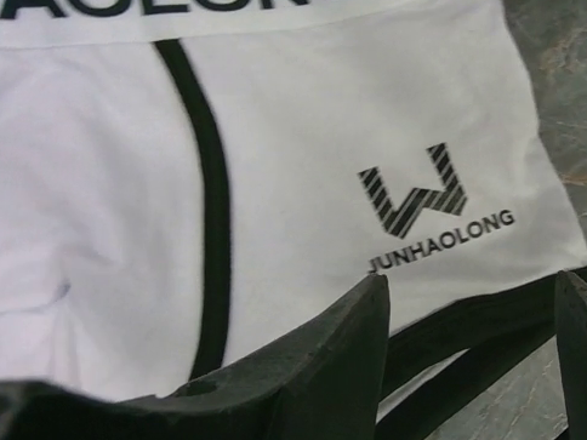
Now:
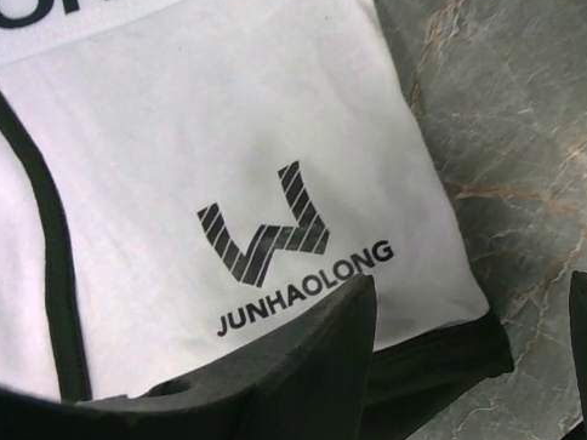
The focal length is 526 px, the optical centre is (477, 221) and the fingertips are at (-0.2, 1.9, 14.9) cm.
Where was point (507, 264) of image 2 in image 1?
out of view
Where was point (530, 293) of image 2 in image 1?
out of view
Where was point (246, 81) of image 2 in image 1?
[408, 81]
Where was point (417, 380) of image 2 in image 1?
[534, 315]
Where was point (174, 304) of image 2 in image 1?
[325, 247]
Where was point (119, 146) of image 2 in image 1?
[293, 114]
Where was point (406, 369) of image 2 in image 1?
[529, 305]
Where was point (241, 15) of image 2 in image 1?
[409, 33]
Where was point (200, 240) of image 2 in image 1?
[360, 195]
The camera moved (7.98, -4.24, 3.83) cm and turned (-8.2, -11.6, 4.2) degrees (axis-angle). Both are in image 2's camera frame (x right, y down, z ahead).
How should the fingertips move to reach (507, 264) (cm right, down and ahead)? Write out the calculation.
In image 1: out of view, so can't triangulate
Depth by eye ~ 16.3 cm
Right of the camera = (x - centre x) * depth / focal length = (507 - 477) * 16.3 / 526 = 0.9 cm
Down from the camera = (y - centre y) * depth / focal length = (264 - 221) * 16.3 / 526 = 1.3 cm
From the fingertips = (right, down, depth) - fingertips = (0.9, 1.3, 16.3) - (-0.2, 1.9, 14.9) = (1.1, -0.6, 1.4) cm
Between the fingers? maybe
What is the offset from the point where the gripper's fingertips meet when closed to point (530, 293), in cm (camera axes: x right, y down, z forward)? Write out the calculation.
In image 1: out of view, so can't triangulate
Depth by eye ~ 16.3 cm
Right of the camera = (x - centre x) * depth / focal length = (530 - 477) * 16.3 / 526 = 1.6 cm
Down from the camera = (y - centre y) * depth / focal length = (293 - 221) * 16.3 / 526 = 2.2 cm
From the fingertips = (right, down, depth) - fingertips = (1.6, 2.2, 16.3) - (-0.2, 1.9, 14.9) = (1.8, 0.3, 1.4) cm
Between the fingers? maybe
